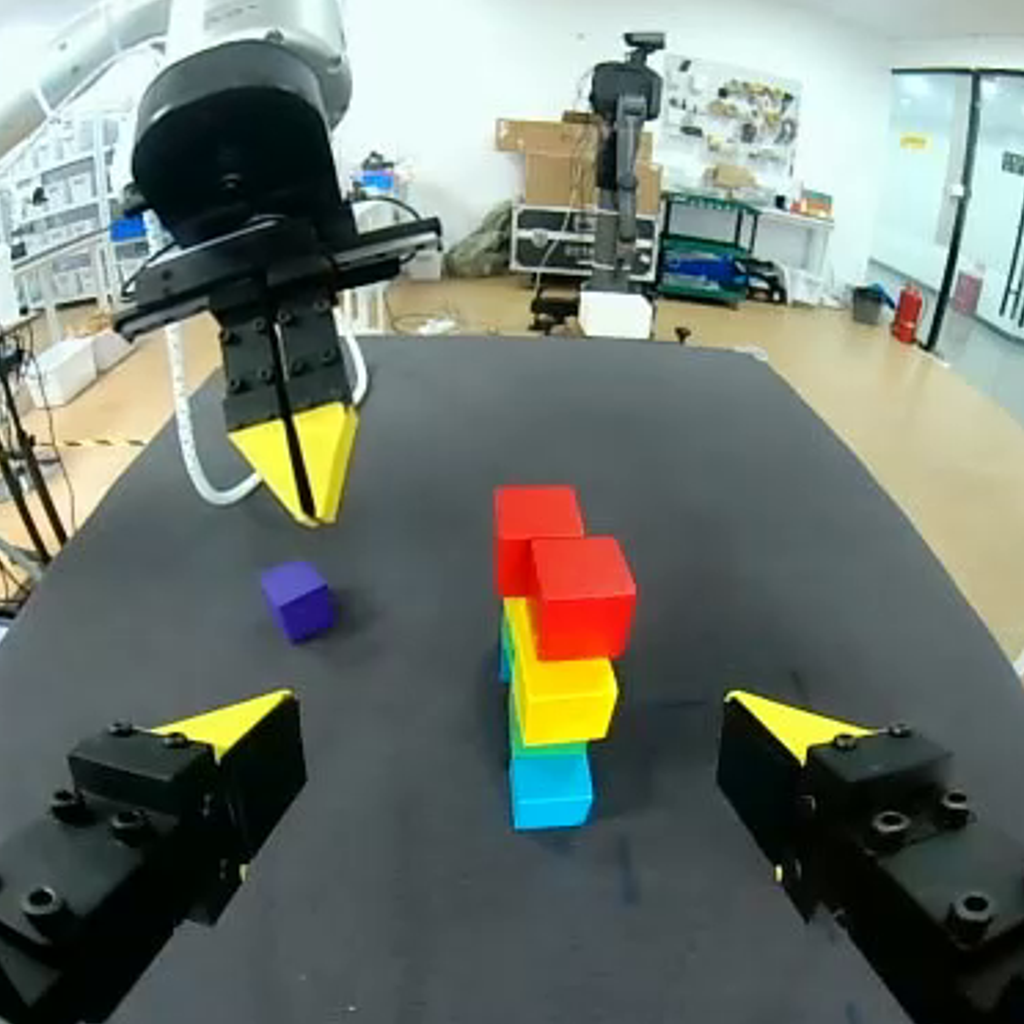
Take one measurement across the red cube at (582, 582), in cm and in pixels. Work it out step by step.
Actual size: about 4.0 cm
Edge pixels: (582, 538), (582, 656)
Size in pixels = 656 - 538 = 118 px
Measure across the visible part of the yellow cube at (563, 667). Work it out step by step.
Actual size: about 3.2 cm
Edge pixels: (514, 674), (610, 662)
Size in pixels = sqrt((610 - 514)^2 + (674 - 662)^2) = 97 px
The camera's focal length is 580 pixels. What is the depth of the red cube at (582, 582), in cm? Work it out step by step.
Depth = focal length * actual size / size in pixels = 580 * 4.0 / 118 = 19.7 cm
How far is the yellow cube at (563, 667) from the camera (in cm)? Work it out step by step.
Depth = focal length * actual size / size in pixels = 580 * 3.2 / 97 = 19.1 cm
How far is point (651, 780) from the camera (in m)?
0.24
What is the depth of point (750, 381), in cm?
64.1
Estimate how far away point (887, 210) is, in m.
3.72
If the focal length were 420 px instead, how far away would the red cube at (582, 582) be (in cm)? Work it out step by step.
Depth = focal length * actual size / size in pixels = 420 * 4.0 / 118 = 14.2 cm
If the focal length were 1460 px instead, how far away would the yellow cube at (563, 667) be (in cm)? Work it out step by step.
Depth = focal length * actual size / size in pixels = 1460 * 3.2 / 97 = 48.2 cm
